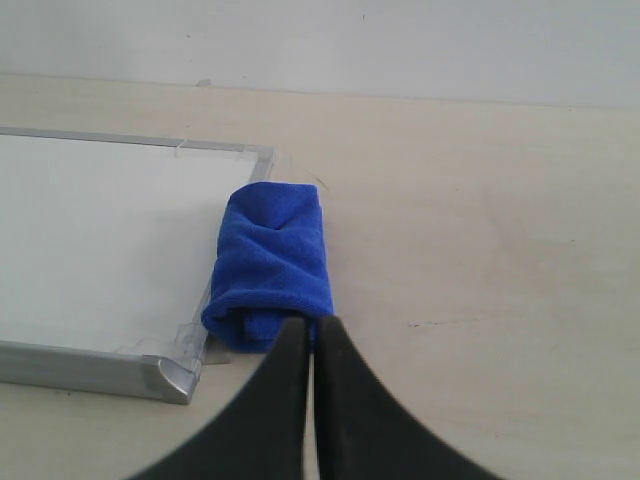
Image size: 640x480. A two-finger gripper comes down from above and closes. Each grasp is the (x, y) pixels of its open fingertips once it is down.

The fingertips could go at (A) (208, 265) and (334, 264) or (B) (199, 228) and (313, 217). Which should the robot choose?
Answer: A

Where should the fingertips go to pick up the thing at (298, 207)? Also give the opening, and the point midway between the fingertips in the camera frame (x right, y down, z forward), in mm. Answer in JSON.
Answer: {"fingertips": [[208, 262], [334, 257]], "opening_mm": 90, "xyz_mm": [-34, 29, 355]}

